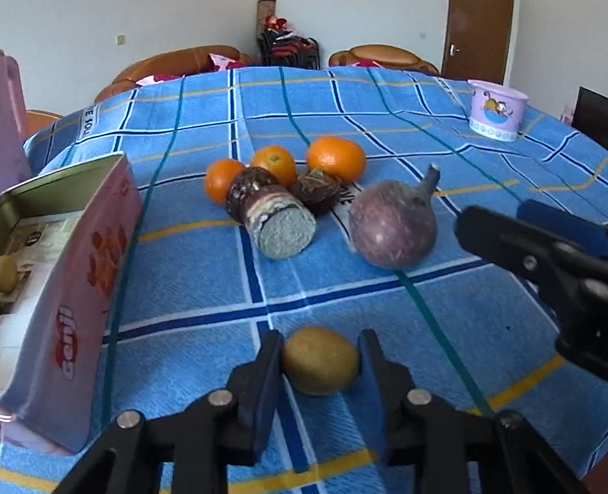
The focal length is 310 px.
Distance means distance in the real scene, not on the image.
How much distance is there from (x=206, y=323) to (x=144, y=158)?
9.98 inches

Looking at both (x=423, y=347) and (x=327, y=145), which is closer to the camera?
(x=423, y=347)

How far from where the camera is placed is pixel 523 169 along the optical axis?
0.296 meters

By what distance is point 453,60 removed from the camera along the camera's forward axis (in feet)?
10.462

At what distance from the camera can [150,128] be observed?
355 millimetres

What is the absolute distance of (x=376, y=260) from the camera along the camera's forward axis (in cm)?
15.2

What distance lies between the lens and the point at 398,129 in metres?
0.359

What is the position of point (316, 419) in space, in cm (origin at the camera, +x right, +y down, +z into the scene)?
(0.4, 6.2, 9.9)

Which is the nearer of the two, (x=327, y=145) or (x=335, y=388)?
(x=335, y=388)

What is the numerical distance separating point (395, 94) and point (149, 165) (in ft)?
1.273

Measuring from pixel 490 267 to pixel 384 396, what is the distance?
0.131 m

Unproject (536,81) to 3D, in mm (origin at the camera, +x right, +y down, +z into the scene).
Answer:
(2747, -2050, 2525)

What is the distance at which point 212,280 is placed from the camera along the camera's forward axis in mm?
157

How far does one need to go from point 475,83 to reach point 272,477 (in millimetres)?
528

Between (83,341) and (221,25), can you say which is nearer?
(83,341)

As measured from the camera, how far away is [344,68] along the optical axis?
1.487 ft

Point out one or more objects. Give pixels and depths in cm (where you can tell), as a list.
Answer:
- lilac cartoon tub (497, 115): 36.7 cm
- small yellow-brown fruit (321, 359): 10.0 cm
- open pink tin (25, 280)
- dark wrinkled fruit (316, 188): 19.9 cm
- stem (392, 224): 14.0 cm

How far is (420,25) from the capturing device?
3.053 meters
